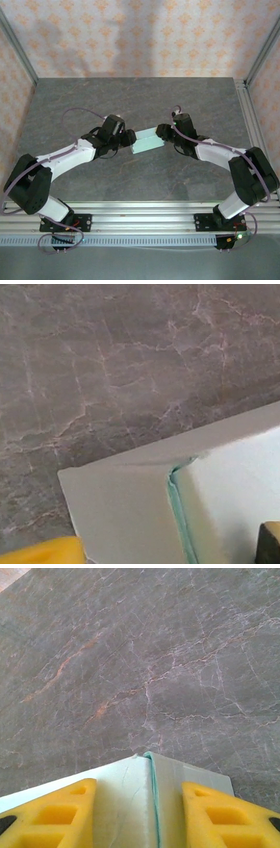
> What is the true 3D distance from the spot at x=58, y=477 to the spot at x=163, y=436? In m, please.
0.055 m
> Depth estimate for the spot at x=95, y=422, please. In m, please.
0.194 m
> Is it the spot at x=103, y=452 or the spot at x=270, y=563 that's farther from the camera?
the spot at x=103, y=452
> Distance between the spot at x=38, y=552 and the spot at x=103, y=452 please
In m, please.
0.111 m
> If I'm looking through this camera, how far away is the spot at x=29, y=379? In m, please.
0.181 m
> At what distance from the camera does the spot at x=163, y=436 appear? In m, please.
0.208 m
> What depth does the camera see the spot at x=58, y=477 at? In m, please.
0.184 m
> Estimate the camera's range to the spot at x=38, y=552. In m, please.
0.084 m
